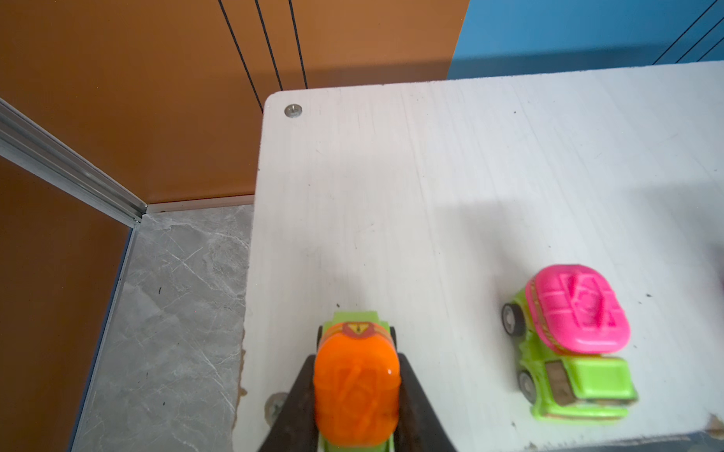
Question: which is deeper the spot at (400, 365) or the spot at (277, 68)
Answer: the spot at (277, 68)

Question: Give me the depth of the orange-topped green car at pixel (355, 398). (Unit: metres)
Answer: 0.065 metres

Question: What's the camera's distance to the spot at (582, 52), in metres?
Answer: 0.370 metres

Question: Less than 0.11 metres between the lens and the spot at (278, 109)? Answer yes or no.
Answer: no

